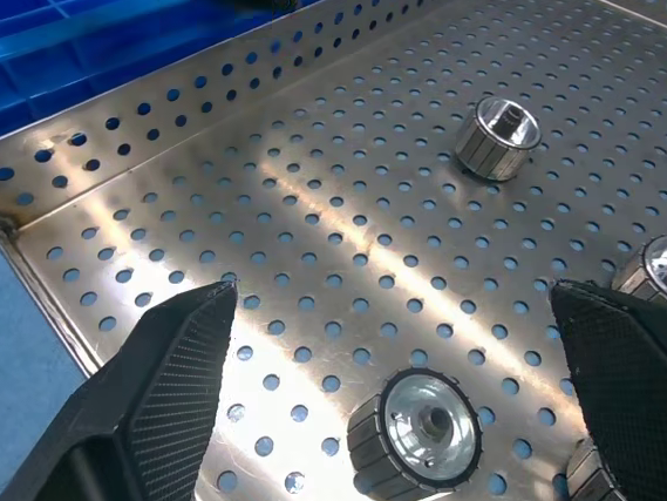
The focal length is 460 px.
> How do point [219, 109] and point [194, 468] compare, which is closer to the camera?
point [194, 468]
> Is it point [287, 38] or point [451, 49] that's closer to the camera?
point [287, 38]
> Estimate depth: point [389, 386]. (Unit: m) Just the number.
0.146
> What distance is there between point [194, 468] and point [277, 48] (m)? Just the number.
0.234
> What's the depth to point [277, 48] (m)? Just the number.
0.257
> Depth estimate for point [149, 219], please. (Unit: m) Just the number.
0.220
> Kindly provide the distance between point [287, 38] and point [149, 219]. (Unit: m) Just the number.
0.128
